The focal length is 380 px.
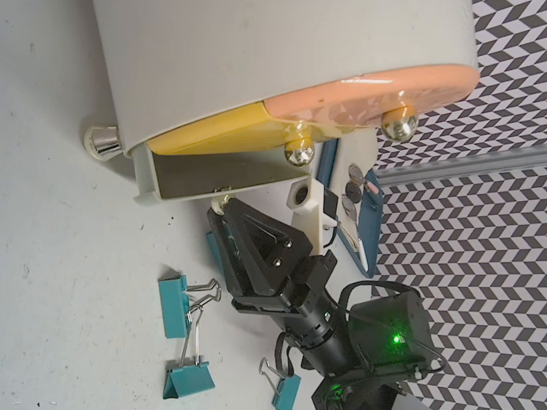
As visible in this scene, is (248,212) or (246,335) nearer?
(248,212)

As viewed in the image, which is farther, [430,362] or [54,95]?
[430,362]

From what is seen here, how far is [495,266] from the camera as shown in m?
0.84

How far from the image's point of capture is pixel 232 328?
0.43 meters

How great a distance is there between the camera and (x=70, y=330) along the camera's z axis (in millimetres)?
263

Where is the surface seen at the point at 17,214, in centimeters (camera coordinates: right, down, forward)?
(-17.3, 0.7, 23.8)

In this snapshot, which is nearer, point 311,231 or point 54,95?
point 54,95

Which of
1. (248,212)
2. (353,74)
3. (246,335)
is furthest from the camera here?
(246,335)

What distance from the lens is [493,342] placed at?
2.613 feet

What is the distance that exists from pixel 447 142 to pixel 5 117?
2.719 feet

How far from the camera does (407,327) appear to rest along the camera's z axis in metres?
0.35

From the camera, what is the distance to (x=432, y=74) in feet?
0.63

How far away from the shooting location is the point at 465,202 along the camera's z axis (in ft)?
2.97

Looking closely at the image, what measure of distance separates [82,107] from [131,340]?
7.30 inches

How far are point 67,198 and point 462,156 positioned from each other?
85.6cm

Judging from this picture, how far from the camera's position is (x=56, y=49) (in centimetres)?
27.5

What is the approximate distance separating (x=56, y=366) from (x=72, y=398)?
0.03 m

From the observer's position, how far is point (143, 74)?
0.684ft

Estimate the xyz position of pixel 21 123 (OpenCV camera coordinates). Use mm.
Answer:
(-174, -52, 246)

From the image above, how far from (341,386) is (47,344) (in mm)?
272

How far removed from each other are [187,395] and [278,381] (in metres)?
0.18

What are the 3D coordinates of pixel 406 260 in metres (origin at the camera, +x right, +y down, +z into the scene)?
(0.312, 0.128, 0.930)

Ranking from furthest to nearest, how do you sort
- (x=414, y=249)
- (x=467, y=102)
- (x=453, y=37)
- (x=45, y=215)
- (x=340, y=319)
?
(x=414, y=249) → (x=467, y=102) → (x=340, y=319) → (x=45, y=215) → (x=453, y=37)
